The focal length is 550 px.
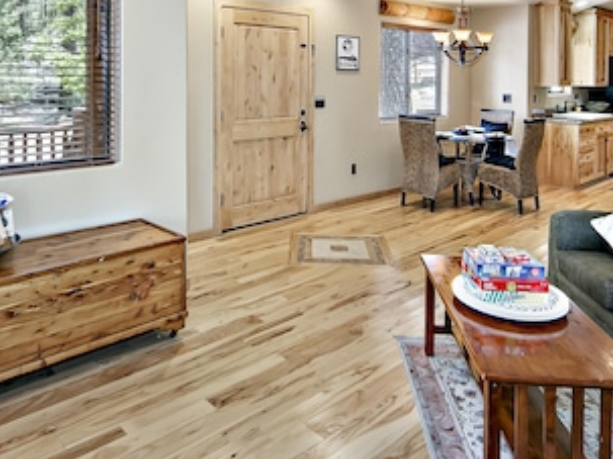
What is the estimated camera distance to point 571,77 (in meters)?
7.22

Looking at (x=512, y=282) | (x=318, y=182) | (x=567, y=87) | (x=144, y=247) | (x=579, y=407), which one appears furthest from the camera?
(x=567, y=87)

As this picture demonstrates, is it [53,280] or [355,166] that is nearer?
[53,280]

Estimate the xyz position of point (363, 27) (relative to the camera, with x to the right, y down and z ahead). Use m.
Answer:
(0.60, -2.20, 5.76)

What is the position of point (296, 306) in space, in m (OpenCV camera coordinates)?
(-0.07, 0.42, 3.33)

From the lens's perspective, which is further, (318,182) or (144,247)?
(318,182)

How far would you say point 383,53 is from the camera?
20.8ft

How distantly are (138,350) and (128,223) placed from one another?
704mm

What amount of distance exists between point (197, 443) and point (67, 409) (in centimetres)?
60

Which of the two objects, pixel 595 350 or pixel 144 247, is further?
pixel 144 247

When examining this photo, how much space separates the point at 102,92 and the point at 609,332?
279cm

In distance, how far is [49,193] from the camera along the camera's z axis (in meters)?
2.81

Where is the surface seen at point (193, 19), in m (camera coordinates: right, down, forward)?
(-0.93, -1.74, 4.32)

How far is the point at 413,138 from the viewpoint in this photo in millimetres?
5652

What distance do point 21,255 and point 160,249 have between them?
61 cm

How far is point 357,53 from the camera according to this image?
18.8 ft

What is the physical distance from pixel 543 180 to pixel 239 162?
4.46 m

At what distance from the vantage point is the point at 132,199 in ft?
10.3

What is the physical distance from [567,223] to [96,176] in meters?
2.59

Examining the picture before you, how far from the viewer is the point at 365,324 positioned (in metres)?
3.11

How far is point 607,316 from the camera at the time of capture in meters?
2.62

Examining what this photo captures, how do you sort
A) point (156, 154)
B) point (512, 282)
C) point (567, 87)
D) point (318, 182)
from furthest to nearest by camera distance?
point (567, 87) → point (318, 182) → point (156, 154) → point (512, 282)

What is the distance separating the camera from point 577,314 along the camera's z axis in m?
2.16
